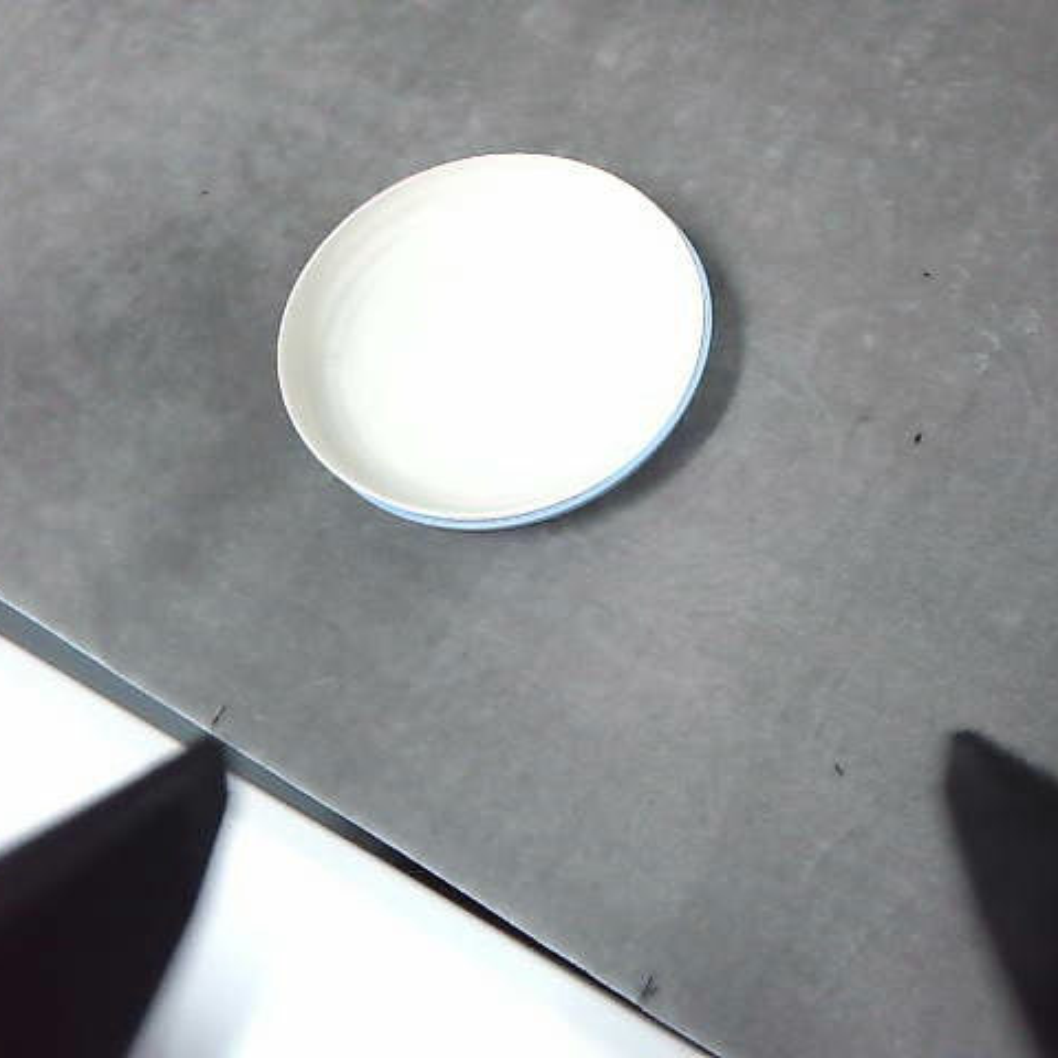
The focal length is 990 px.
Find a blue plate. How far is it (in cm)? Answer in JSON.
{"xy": [671, 415], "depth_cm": 44.1}
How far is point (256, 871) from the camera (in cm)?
41.0
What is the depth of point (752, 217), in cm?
49.8
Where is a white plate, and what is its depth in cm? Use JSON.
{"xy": [492, 333], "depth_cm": 48.7}
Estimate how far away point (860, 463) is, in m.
0.43
